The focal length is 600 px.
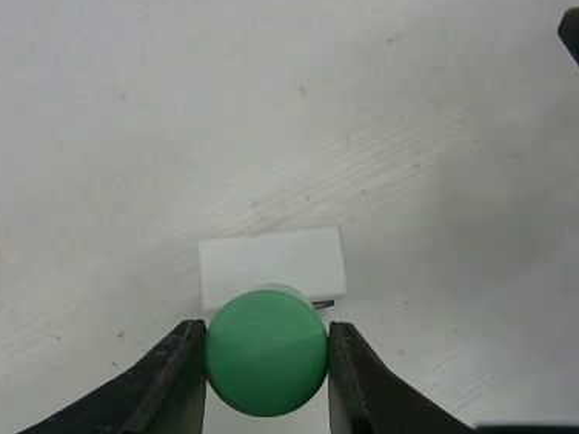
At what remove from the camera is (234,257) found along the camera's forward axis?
242mm

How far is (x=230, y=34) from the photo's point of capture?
0.359m

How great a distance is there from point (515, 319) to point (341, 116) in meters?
0.153

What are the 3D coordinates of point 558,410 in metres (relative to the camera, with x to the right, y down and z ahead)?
(0.150, 0.108, 0.325)

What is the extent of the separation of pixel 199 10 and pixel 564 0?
0.734ft

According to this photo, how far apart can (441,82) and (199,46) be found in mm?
143

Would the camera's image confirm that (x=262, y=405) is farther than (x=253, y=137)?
No

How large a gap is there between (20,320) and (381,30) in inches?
10.37

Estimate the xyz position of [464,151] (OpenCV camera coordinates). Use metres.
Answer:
(0.102, -0.038, 0.353)

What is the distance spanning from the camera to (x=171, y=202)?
1.103 ft

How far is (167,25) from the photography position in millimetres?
357

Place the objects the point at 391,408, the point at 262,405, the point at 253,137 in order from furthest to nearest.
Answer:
the point at 253,137, the point at 262,405, the point at 391,408

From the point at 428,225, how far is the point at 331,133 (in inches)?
3.02

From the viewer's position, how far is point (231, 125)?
34.7 cm

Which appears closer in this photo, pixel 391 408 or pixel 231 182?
pixel 391 408

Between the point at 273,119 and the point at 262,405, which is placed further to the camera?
the point at 273,119

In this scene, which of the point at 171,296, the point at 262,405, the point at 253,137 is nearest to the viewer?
the point at 262,405

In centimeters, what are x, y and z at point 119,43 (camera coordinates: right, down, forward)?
(-9.8, -9.9, 35.3)

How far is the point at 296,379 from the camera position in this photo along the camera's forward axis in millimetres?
131

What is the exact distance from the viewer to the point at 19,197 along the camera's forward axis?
0.332 m

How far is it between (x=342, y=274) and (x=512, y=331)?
0.144 meters

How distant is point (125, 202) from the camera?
0.335m

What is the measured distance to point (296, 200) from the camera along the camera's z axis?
1.117 feet
